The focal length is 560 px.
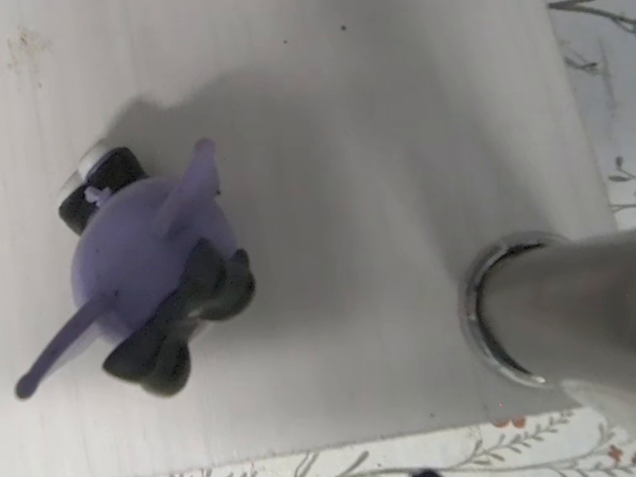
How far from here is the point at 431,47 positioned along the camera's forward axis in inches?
5.53

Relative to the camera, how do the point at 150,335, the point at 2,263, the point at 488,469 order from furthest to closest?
1. the point at 488,469
2. the point at 2,263
3. the point at 150,335

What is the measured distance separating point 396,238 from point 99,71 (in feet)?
0.283

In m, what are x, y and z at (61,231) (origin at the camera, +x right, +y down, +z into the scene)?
(-0.068, -0.002, 0.139)

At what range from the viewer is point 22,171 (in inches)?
5.47

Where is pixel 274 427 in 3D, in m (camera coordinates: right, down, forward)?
(-0.012, 0.041, 0.137)

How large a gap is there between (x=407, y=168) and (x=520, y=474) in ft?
0.368

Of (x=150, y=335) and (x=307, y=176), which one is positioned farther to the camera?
(x=307, y=176)

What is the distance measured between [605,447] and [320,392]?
0.361 feet

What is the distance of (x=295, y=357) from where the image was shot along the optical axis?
138 millimetres

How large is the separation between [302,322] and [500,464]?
9.9cm

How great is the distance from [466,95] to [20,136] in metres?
0.115

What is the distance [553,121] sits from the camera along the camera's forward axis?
140mm

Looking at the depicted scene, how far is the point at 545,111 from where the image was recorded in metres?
0.140

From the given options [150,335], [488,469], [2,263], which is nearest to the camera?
[150,335]

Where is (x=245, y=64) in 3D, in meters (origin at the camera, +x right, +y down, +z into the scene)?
(-0.019, -0.042, 0.140)

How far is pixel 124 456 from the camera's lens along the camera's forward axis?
0.137m

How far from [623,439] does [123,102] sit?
0.179m

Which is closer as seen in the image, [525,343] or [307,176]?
[525,343]

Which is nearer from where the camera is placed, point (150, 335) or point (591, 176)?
point (150, 335)

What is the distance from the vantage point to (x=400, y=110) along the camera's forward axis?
5.51 inches

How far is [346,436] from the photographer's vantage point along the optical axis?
0.451ft

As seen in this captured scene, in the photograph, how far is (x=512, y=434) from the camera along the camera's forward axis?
203 millimetres
